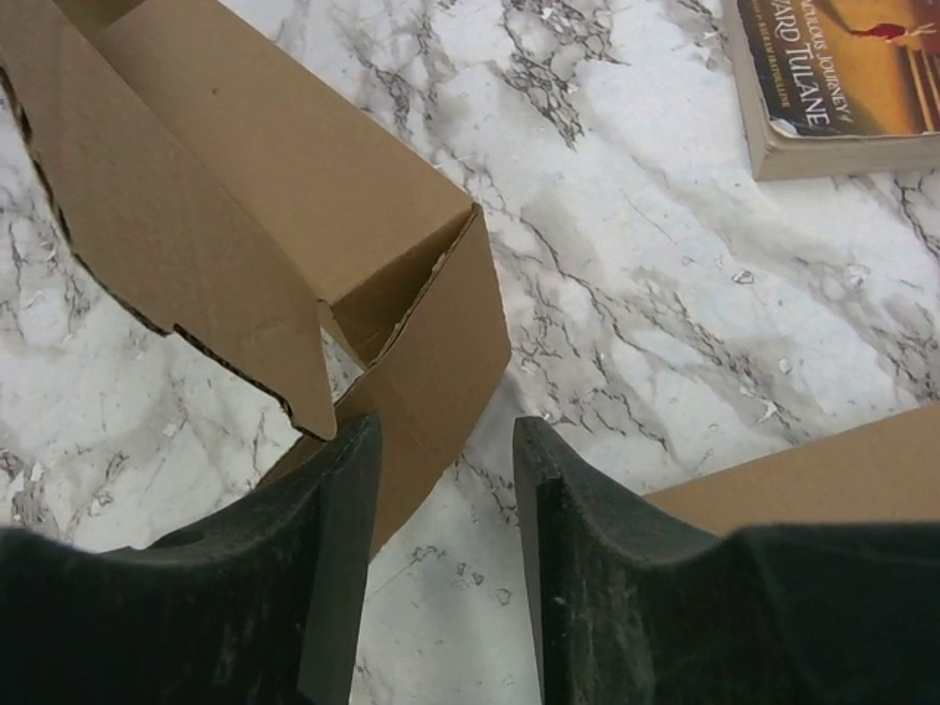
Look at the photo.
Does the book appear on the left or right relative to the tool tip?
Right
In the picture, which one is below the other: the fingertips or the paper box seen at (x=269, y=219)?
The fingertips
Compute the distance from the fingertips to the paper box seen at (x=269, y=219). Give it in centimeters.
Roughly 7.4 centimetres
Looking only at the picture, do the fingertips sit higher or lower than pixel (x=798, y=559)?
Higher
